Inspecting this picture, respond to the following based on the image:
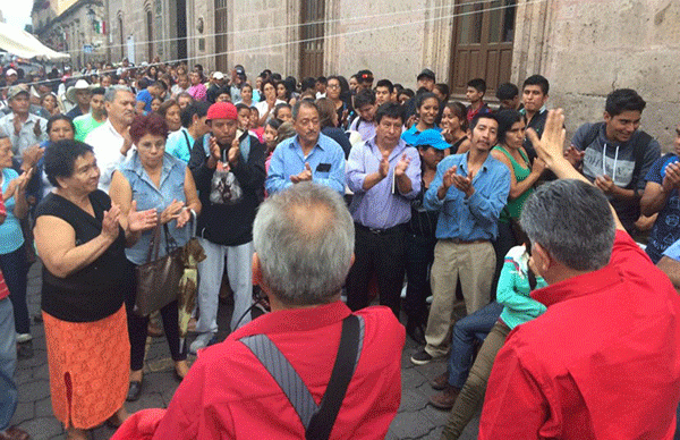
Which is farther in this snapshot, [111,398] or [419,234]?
[419,234]

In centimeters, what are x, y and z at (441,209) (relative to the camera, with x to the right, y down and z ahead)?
(76, -8, 404)

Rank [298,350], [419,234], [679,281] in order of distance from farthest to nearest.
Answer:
1. [419,234]
2. [679,281]
3. [298,350]

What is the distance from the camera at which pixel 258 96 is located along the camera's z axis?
11.1 meters

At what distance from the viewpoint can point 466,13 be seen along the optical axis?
828cm

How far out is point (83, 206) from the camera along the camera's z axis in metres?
3.08

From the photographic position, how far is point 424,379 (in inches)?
159

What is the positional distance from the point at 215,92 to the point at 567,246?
351 inches

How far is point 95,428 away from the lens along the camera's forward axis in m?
3.39

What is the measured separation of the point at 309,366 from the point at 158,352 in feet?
11.3

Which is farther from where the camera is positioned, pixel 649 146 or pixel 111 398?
pixel 649 146

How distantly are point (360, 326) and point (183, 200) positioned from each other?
2.62 metres

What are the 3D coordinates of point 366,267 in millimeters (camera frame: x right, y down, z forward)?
(214, 377, 4312)

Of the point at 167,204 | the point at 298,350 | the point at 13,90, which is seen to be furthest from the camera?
the point at 13,90

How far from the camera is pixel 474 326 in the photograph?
348 cm

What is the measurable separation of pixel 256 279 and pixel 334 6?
1088cm

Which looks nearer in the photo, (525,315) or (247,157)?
(525,315)

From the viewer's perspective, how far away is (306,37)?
13109 millimetres

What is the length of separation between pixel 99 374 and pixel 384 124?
264 cm

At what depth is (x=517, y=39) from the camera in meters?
7.25

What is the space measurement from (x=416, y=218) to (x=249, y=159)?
142 centimetres

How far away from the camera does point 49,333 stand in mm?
3068

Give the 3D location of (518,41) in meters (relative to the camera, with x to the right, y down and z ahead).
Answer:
(2.40, -2.40, 7.23)
